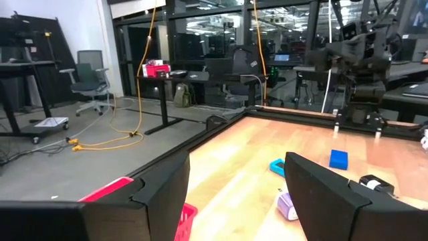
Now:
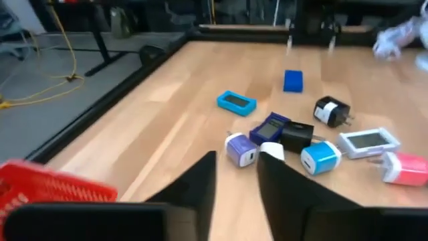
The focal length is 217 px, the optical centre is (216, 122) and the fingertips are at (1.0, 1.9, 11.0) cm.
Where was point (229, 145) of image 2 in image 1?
[279, 199]
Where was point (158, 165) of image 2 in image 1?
[218, 206]
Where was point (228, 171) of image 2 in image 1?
[277, 219]
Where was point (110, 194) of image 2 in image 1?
[192, 211]
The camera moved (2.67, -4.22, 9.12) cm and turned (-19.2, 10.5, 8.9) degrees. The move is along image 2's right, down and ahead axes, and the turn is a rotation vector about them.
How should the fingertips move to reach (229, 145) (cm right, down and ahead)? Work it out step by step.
Same point in image 1: (279, 199)
Lens distortion: small
With the camera's turn undone = (279, 199) rotated by (19.2, -10.5, -8.9) degrees = (240, 115)
Shift in y = 115 - 145 = -30 px
Pixels from centre = 115 - 122 = -7 px
Depth = (focal length * move down - pixels from centre * move ahead) / shift = (217 * (-4.22) - (-7) * 9.12) / (-30) = (-915.74 - (-63.84)) / (-30) = -851.9 / (-30) = 28.4 cm
Right of the camera = (x - centre x) * depth / focal length = (229 - 216) * 28.4 / 217 = 1.7 cm
Down from the camera = (y - centre y) * depth / focal length = (145 - 122) * 28.4 / 217 = 3.0 cm
Offset = (right, down, depth) - fingertips = (1.7, 3.0, 28.4) - (1.0, 1.9, 11.0) = (0.7, 1.1, 17.4) cm
Between the fingers? no
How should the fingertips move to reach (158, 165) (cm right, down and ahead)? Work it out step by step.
Same point in image 1: (218, 206)
Lens distortion: small
With the camera's turn undone = (218, 206) rotated by (19.2, -10.5, -8.9) degrees = (186, 132)
Shift in y = 132 - 165 = -33 px
Pixels from centre = 132 - 122 = 10 px
Depth = (focal length * move down - pixels from centre * move ahead) / shift = (217 * (-4.22) - 10 * 9.12) / (-33) = (-915.74 - 91.2) / (-33) = -1006.94 / (-33) = 30.5 cm
Right of the camera = (x - centre x) * depth / focal length = (158 - 216) * 30.5 / 217 = -8.2 cm
Down from the camera = (y - centre y) * depth / focal length = (165 - 122) * 30.5 / 217 = 6.0 cm
Offset = (right, down, depth) - fingertips = (-8.2, 6.0, 30.5) - (1.0, 1.9, 11.0) = (-9.2, 4.1, 19.5) cm
Between the fingers? no
